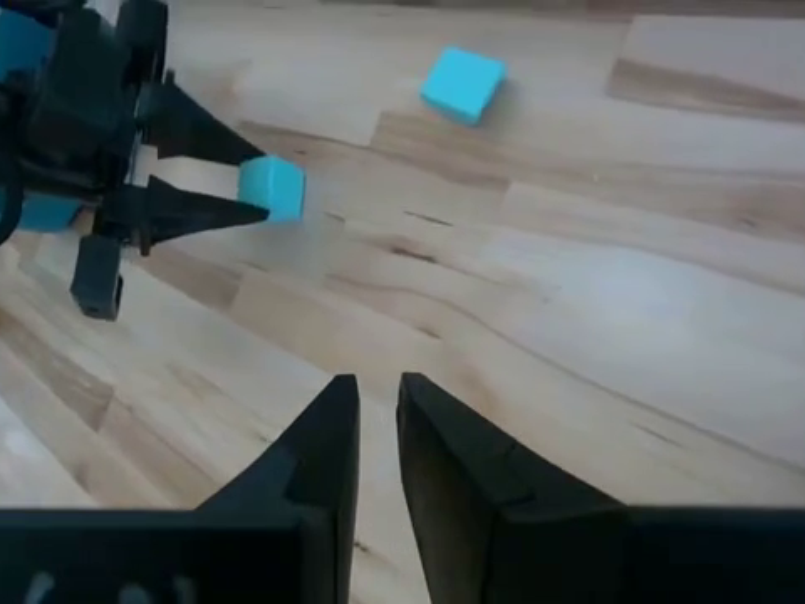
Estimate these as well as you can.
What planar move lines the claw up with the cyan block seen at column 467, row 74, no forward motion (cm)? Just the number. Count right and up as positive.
[6, 7]
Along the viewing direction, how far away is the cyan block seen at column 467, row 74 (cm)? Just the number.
28
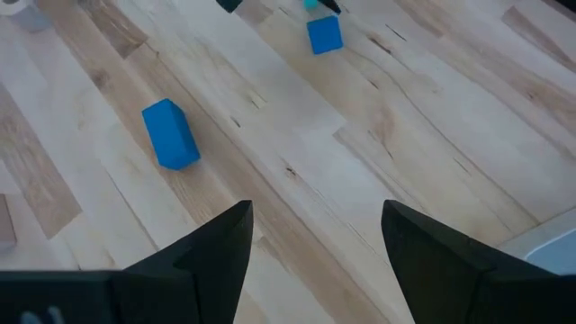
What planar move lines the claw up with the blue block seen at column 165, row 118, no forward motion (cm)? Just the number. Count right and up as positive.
[-13, 0]
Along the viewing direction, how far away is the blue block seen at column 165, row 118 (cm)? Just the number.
28
